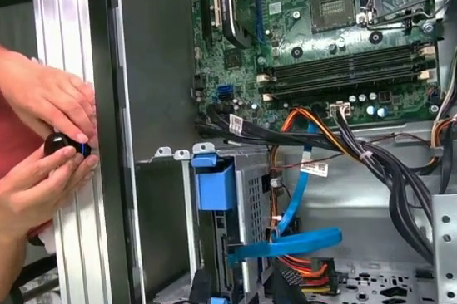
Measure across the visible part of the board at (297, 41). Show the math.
Actual size ~ 24.4 cm
Edges: (195, 41), (434, 41)
Apparent size = 434 - 195 = 239 px
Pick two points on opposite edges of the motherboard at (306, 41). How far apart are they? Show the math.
Actual size ~ 24.5 cm
Edges: (195, 41), (435, 41)
Apparent size = 435 - 195 = 240 px
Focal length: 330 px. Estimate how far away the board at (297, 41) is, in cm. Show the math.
Distance = focal length * actual size / apparent size = 330 * 24.4 / 239 = 33.7 cm
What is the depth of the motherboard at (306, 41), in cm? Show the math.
Distance = focal length * actual size / apparent size = 330 * 24.5 / 240 = 33.7 cm
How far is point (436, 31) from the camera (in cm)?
29.1
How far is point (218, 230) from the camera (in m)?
0.236
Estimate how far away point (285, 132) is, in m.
0.295
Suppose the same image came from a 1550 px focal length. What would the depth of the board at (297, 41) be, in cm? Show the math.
Distance = focal length * actual size / apparent size = 1550 * 24.4 / 239 = 158.2 cm
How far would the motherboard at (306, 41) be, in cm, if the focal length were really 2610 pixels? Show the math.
Distance = focal length * actual size / apparent size = 2610 * 24.5 / 240 = 266.4 cm
